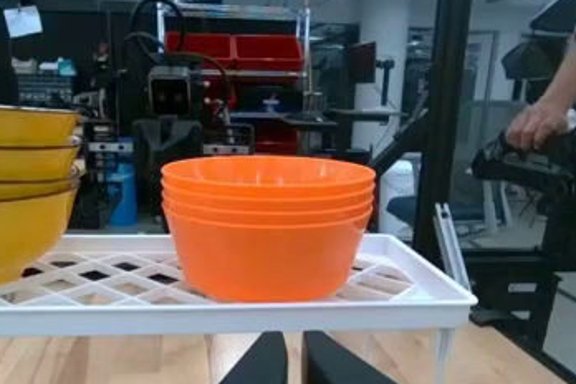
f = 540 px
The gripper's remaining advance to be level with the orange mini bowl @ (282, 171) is 25.4 centimetres.
